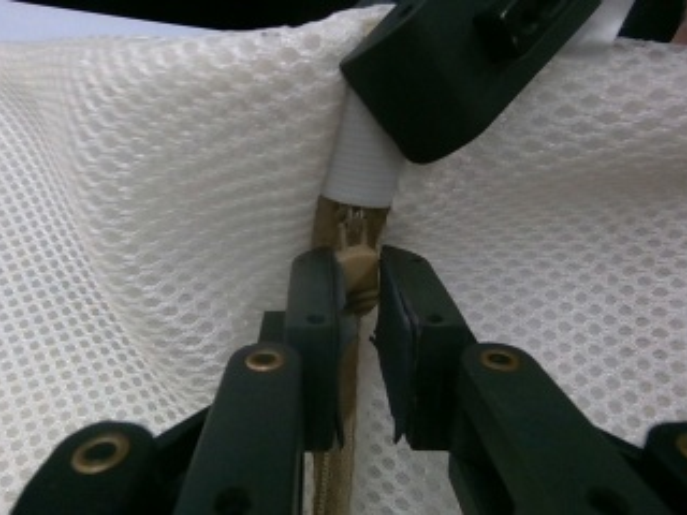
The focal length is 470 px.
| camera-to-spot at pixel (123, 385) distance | 12.2 centimetres. |
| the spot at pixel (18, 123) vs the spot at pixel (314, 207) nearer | The spot at pixel (314, 207). |
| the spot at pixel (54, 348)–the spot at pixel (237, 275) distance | 5.8 centimetres. |
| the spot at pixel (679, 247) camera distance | 14.1 centimetres. |
